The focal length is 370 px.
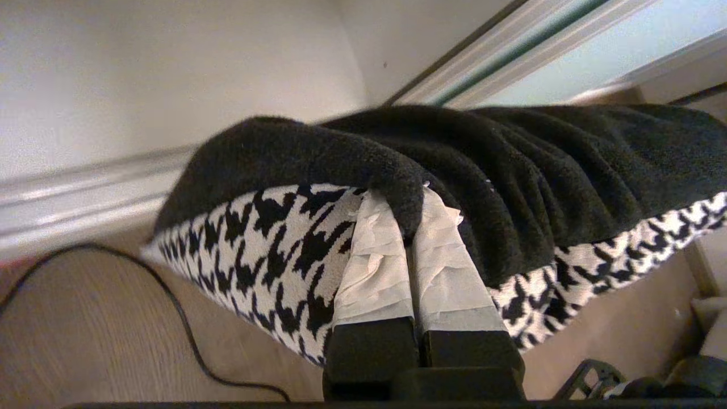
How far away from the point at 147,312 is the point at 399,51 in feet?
2.276

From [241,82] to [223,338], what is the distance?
0.522 m

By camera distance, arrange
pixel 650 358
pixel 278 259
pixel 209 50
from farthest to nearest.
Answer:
pixel 650 358
pixel 209 50
pixel 278 259

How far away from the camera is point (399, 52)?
0.762 metres

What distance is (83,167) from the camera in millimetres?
588

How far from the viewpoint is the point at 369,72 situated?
0.864 meters

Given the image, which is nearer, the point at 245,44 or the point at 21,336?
the point at 21,336

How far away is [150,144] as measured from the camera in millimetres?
651

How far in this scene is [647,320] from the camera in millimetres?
1440

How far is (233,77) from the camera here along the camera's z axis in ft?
2.513

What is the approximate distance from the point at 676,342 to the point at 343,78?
1.686m

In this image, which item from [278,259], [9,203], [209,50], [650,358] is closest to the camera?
[278,259]

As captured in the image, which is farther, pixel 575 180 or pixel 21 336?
pixel 21 336

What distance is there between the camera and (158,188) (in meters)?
0.645

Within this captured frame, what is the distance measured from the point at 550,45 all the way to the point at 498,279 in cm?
56.9

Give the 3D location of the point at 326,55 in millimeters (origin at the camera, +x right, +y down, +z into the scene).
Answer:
(-95, -384, 915)

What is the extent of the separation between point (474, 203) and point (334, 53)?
0.870 meters

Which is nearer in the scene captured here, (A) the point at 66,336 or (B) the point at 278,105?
(A) the point at 66,336

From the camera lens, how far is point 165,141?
0.666 meters

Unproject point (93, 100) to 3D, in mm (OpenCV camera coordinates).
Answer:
(-462, -185, 618)

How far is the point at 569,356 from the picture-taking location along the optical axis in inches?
46.38

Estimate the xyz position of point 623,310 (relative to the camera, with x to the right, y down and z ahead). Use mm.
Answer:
(984, 386, 1386)

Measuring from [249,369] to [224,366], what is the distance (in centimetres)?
4.9
